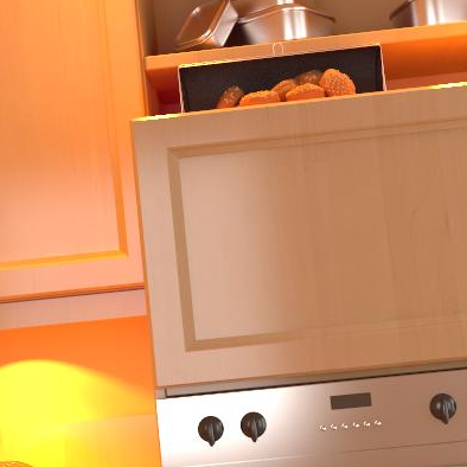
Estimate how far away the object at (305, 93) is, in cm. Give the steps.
Endpoints: (285, 96), (324, 92)
True size: about 6.5 cm
Size in pixels = sqrt((324 - 285)^2 + (96 - 92)^2) = 39 px
Focal length: about 1050 px
Depth = focal length * true size / size in pixels = 1050 * 6.5 / 39 = 175.0 cm
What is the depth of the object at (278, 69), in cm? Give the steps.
Endpoints: (180, 90), (383, 67)
True size: about 35.2 cm
Size in pixels = sqrt((383 - 180)^2 + (90 - 67)^2) = 204 px
Depth = focal length * true size / size in pixels = 1050 * 35.2 / 204 = 181.2 cm
